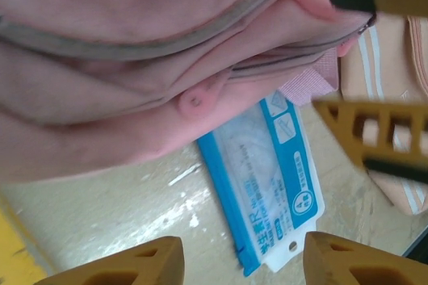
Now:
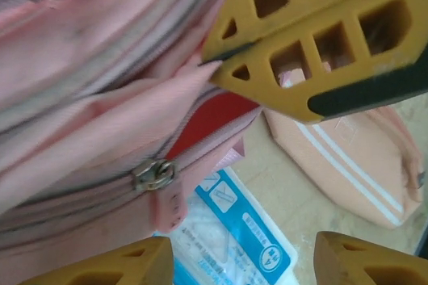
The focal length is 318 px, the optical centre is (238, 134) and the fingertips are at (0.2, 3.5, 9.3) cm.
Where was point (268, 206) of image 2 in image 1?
[315, 153]
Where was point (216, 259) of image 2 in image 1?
[259, 185]
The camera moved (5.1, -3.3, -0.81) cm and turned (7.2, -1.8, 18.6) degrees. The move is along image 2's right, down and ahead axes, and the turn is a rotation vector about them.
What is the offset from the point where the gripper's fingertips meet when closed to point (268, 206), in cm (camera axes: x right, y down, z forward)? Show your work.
Match in image 1: (315, 153)
Lens distortion: small
With the camera's turn undone = (315, 153) rotated by (-7.2, 1.8, -18.6) degrees = (335, 165)
Shift in x = 335 - 268 = 67 px
Pixels from centre = 335 - 238 = 97 px
Depth = (focal length * move right - pixels from centre * move ahead) / shift = (318 * 5.1 - 97 * (-0.81)) / 67 = (1621.8 - (-78.57)) / 67 = 1700.37 / 67 = 25.4 cm
Right of the camera = (x - centre x) * depth / focal length = (268 - 238) * 25.4 / 318 = 2.4 cm
Down from the camera = (y - centre y) * depth / focal length = (206 - 134) * 25.4 / 318 = 5.8 cm
From the fingertips = (right, down, depth) - fingertips = (2.4, 5.8, 25.4) - (0.2, 3.5, 9.3) = (2.2, 2.3, 16.1) cm
Between the fingers? no
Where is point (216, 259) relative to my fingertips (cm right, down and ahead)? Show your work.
Match in image 1: (259, 185)
Lens distortion: small
With the camera's turn undone = (259, 185) rotated by (-7.2, 1.8, -18.6) degrees = (292, 215)
Shift in x = 292 - 216 = 76 px
Pixels from centre = 292 - 238 = 54 px
Depth = (focal length * move right - pixels from centre * move ahead) / shift = (318 * 5.1 - 54 * (-0.81)) / 76 = (1621.8 - (-43.74)) / 76 = 1665.54 / 76 = 21.9 cm
Right of the camera ~ -1.6 cm
Down from the camera ~ 8.7 cm
From the fingertips = (right, down, depth) - fingertips = (-1.6, 8.7, 21.9) - (0.2, 3.5, 9.3) = (-1.8, 5.2, 12.6) cm
Between the fingers? no
